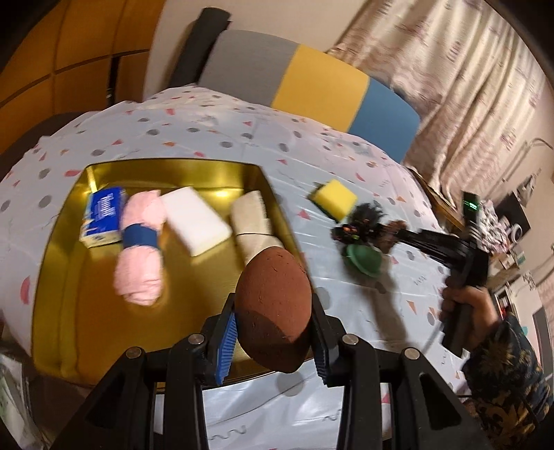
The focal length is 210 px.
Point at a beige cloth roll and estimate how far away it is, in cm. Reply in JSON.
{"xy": [253, 225], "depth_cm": 26.7}
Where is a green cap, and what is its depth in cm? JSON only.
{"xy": [364, 258], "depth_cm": 31.5}
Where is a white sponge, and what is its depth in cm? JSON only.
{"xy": [196, 220], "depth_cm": 24.2}
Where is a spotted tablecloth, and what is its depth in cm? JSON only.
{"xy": [215, 138], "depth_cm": 43.3}
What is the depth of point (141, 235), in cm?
18.6
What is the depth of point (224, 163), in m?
0.295
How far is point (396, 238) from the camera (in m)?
0.321
